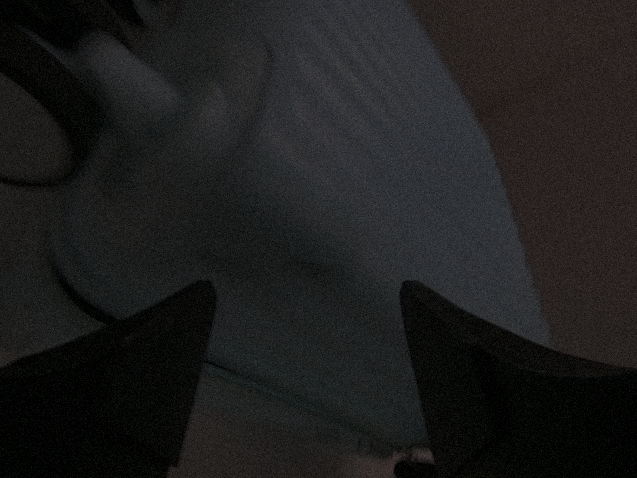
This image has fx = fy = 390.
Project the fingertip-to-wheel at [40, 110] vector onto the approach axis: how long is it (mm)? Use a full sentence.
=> Along where the gripper points, the separation between its tips and the wheel at [40, 110] is 16 millimetres.
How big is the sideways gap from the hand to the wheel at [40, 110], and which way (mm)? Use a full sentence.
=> Centering the tool tip on the wheel at [40, 110] calls for a sideways translation of 73 millimetres left.
